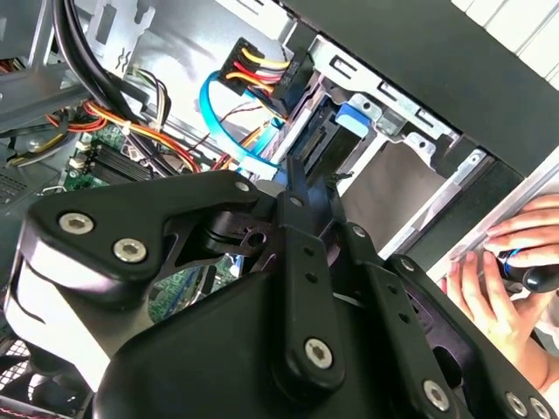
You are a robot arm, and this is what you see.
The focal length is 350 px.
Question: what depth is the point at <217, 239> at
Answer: 107 mm

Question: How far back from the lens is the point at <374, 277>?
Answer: 96 mm

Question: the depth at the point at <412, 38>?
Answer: 138 mm

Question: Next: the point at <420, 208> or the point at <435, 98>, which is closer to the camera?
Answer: the point at <435, 98>

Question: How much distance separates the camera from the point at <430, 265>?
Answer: 190 mm

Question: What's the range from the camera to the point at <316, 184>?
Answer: 157 mm

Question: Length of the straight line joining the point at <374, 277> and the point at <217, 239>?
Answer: 48 mm

